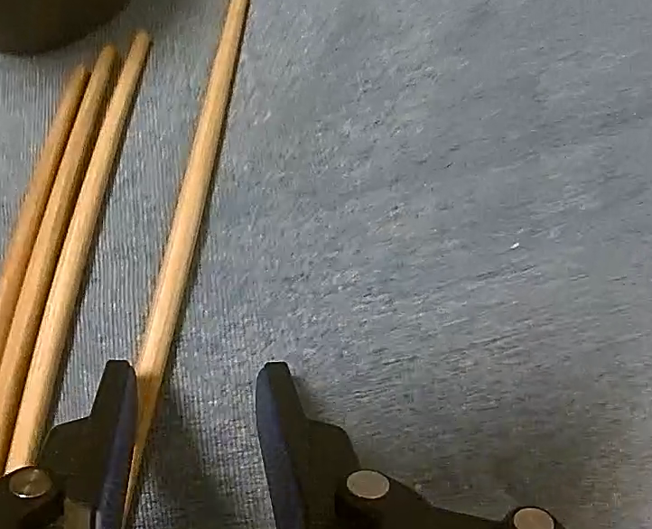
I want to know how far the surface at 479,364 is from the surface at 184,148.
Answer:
10 cm.
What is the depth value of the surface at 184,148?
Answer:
15 cm.
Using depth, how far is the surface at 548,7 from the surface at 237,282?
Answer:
14 cm.
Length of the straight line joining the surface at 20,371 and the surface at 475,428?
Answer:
12 cm.
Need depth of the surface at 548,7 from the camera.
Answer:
16 cm.
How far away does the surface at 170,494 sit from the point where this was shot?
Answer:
13 cm.
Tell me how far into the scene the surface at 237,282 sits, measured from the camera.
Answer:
14 cm.
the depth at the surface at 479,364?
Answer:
14 cm.
